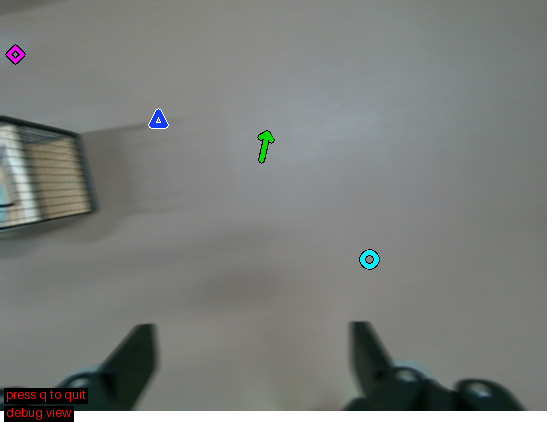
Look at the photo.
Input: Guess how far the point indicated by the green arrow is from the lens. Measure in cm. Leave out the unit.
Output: 64.1
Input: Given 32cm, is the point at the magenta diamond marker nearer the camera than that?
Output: no
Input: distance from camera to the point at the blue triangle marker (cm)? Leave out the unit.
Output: 64.1
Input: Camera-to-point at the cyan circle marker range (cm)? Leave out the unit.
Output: 66.3
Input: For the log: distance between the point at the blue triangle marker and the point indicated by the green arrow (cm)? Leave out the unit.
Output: 21.5
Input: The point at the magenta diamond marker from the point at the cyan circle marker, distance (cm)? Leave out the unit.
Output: 79.7
